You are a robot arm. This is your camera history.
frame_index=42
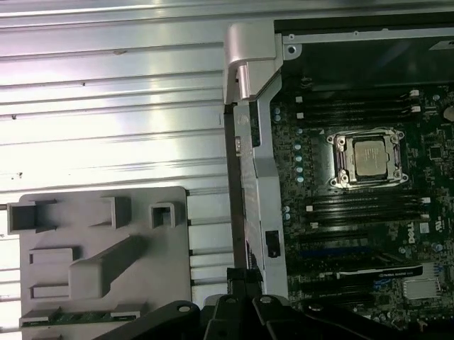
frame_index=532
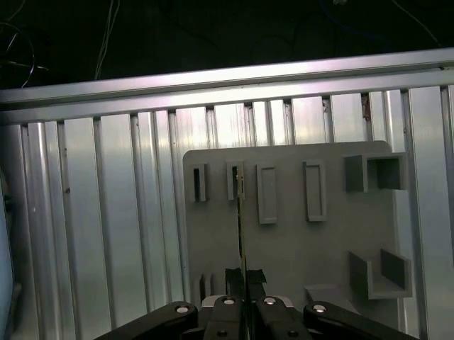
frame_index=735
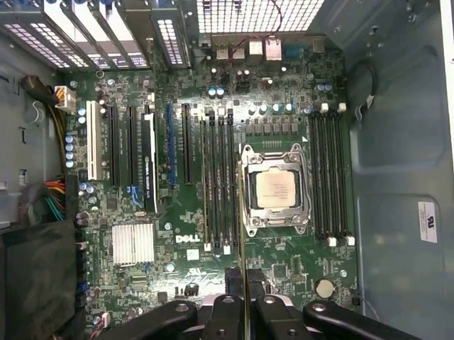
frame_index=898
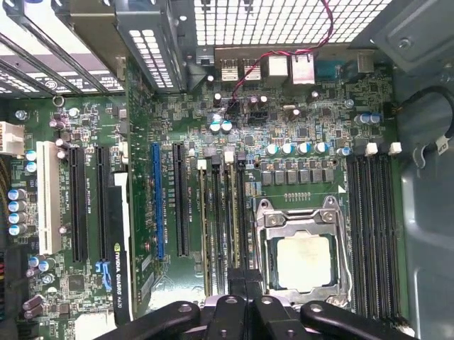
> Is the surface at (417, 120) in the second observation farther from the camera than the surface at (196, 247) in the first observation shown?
no
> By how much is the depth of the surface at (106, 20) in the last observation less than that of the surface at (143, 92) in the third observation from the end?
167 mm
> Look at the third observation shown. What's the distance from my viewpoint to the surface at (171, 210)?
approx. 314 mm
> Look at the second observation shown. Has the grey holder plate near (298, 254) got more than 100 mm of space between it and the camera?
yes
